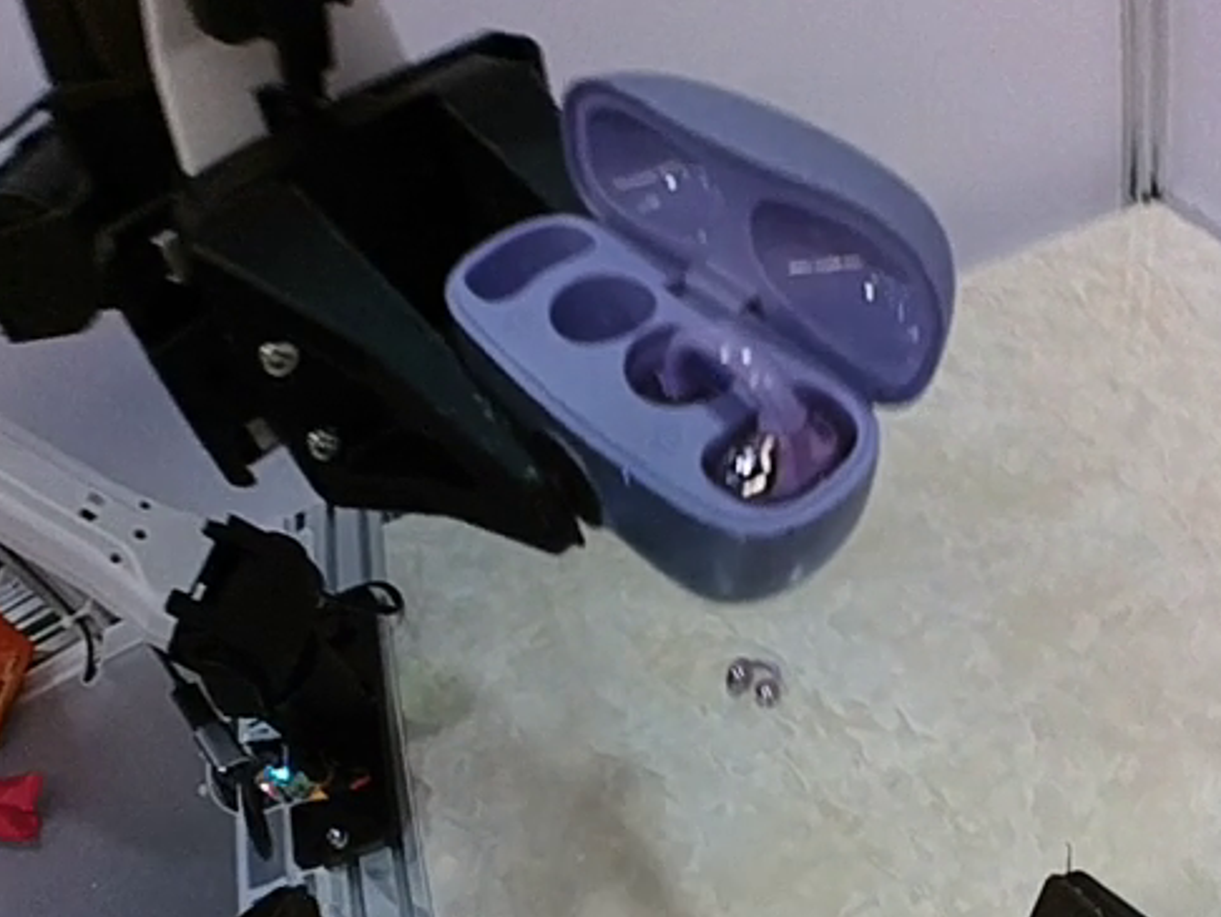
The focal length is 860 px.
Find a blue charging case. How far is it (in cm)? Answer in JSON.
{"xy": [707, 335], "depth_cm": 9.9}
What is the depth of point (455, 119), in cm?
13.9
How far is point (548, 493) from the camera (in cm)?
10.9
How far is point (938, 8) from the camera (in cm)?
53.8
